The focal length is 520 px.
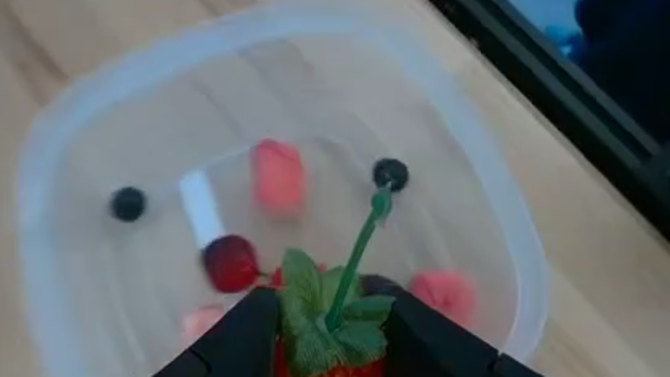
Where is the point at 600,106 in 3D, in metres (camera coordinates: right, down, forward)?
(0.123, -0.038, 0.259)

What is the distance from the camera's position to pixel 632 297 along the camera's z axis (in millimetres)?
231

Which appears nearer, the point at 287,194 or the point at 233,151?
the point at 287,194

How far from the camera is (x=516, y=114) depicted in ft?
0.851

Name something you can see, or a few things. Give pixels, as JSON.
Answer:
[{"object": "clear plastic container", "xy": [467, 214]}]

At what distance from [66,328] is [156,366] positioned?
0.140 ft

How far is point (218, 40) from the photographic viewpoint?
26.0 cm

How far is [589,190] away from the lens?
0.249m

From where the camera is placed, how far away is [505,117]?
10.17 inches

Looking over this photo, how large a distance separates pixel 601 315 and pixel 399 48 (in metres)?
0.152

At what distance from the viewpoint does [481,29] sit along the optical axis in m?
0.271

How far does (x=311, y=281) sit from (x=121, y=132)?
0.581 feet

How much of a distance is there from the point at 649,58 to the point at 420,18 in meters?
0.114

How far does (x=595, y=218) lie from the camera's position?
0.798 feet

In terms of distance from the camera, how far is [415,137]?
25.0cm

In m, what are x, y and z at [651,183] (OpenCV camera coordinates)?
(0.139, -0.002, 0.244)

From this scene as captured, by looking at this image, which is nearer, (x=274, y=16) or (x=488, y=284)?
(x=488, y=284)
